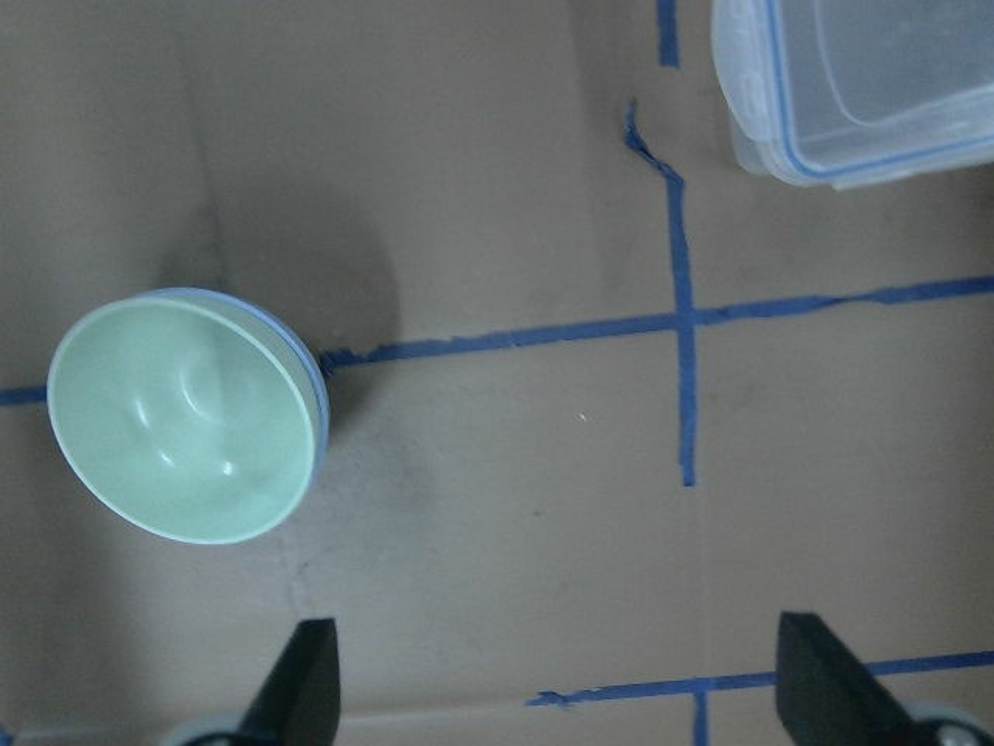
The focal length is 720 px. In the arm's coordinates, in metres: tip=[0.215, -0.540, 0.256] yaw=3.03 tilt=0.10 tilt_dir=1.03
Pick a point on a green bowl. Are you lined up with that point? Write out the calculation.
Green bowl: at (188, 400)
Spot straight below the gripper: (540, 392)
Gap right in the picture: about -0.203 m
Gap up in the picture: about -0.001 m
Picture right, in the arm's axes = (cos(yaw), sin(yaw)) = (cos(3.03), sin(3.03)) = (-0.994, 0.111)
Picture up, in the arm's axes = (-sin(yaw), cos(yaw)) = (-0.111, -0.994)
Move = gap right * picture right + gap up * picture up = -0.203 * (-0.994, 0.111) + (-0.001) * (-0.111, -0.994) = (0.202, -0.022) m
Goal = tip + move = (0.215, -0.540) + (0.202, -0.022) = (0.417, -0.562) m
Length of the move = sqrt(0.202^2 + (-0.022)^2) = 0.203 m
Lined up (within 0.02 m)? 0.203 >= 0.02, so no
